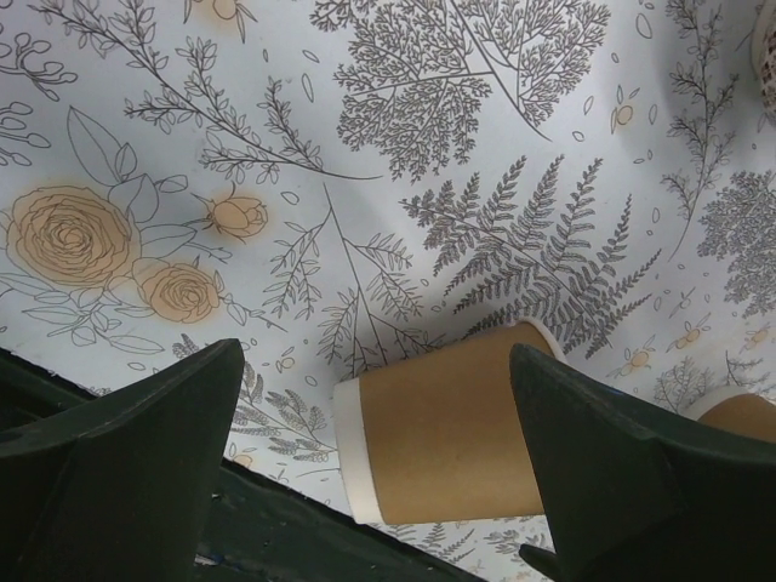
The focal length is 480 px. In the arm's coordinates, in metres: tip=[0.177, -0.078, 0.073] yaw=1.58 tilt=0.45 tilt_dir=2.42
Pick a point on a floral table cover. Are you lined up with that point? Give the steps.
Floral table cover: pixel (346, 187)
Spot straight below the gripper: (332, 268)
Gap right in the image ~ 0.007 m
Gap up in the image ~ 0.034 m
Image right, in the arm's axes = (cos(yaw), sin(yaw)) = (cos(1.58), sin(1.58)) = (-0.009, 1.000)
Image up, in the arm's axes = (-sin(yaw), cos(yaw)) = (-1.000, -0.009)
Move = gap right * image right + gap up * image up = 0.007 * (-0.009, 1.000) + 0.034 * (-1.000, -0.009) = (-0.034, 0.007) m
New position = tip + move = (0.177, -0.078) + (-0.034, 0.007) = (0.143, -0.071) m
Length of the move = sqrt((-0.034)**2 + 0.007**2) = 0.035 m
Lined up (within 0.02 m)? 0.035 >= 0.02, so no
